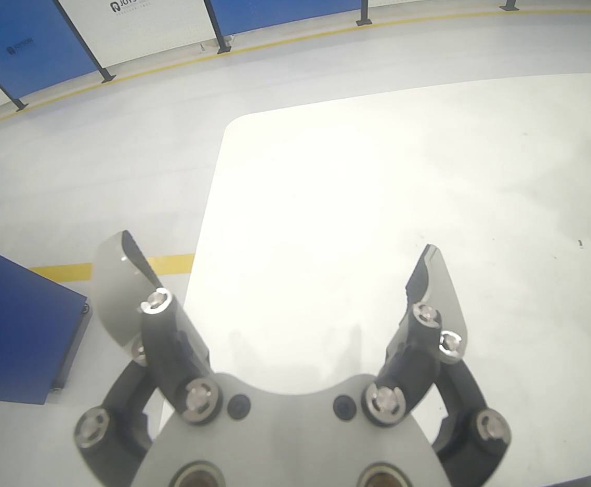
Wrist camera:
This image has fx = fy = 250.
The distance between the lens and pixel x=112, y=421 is 6.6 cm.
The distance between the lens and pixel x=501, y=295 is 25.4 cm.
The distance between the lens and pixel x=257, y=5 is 228.3 cm.
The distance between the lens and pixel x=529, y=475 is 17.5 cm.
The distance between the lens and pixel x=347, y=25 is 239.6 cm.
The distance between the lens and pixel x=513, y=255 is 27.4 cm.
